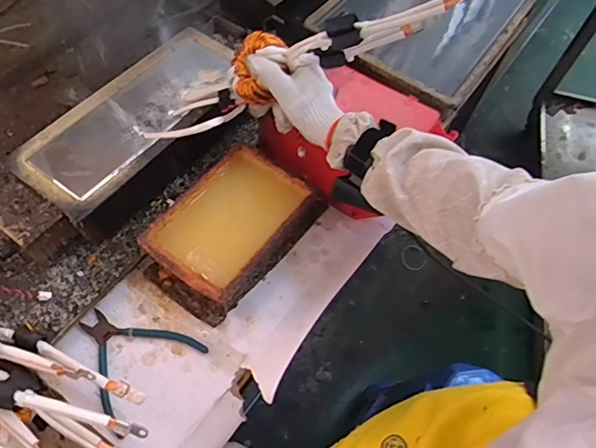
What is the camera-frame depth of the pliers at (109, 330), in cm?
54.2
